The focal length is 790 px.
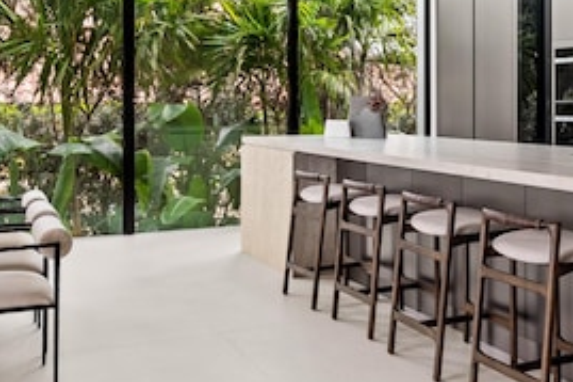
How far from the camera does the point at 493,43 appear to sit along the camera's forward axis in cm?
661

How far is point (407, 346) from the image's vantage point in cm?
363

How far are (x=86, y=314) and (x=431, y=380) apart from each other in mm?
1950

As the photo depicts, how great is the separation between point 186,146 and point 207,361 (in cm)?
335

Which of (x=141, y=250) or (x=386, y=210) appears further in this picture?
(x=141, y=250)

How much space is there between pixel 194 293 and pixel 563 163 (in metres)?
2.40

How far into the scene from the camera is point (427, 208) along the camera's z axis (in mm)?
3710

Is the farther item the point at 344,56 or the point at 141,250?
the point at 344,56

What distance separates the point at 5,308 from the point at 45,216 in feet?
1.59

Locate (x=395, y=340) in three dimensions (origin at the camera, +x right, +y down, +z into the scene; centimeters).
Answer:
(49, 66, 363)

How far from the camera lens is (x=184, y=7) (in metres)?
6.48

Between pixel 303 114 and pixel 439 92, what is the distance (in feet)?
4.62

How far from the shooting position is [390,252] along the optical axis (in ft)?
14.4

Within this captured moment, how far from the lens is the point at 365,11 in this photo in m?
7.21

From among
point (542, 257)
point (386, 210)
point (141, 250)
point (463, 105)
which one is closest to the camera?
point (542, 257)

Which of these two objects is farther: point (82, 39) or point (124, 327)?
point (82, 39)

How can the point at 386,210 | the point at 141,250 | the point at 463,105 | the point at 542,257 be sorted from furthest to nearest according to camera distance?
the point at 463,105, the point at 141,250, the point at 386,210, the point at 542,257

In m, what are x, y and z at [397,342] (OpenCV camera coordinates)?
(0.51, 0.68, 3.70)

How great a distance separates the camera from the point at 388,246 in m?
4.38

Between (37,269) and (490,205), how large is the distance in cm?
199

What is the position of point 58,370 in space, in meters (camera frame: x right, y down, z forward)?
(-0.89, 0.69, 3.33)

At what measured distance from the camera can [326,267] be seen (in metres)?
4.82

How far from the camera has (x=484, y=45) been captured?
672 cm
